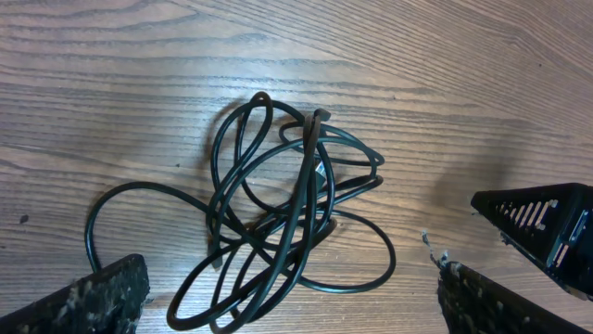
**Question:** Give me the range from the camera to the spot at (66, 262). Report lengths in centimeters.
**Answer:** 21.6 cm

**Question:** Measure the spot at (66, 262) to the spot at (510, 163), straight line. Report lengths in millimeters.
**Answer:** 474 mm

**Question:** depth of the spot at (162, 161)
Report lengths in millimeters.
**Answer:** 232 mm

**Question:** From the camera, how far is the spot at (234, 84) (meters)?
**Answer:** 0.244 m

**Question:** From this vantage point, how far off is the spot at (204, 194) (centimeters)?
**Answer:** 24.6 cm

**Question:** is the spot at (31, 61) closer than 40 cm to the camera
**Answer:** Yes

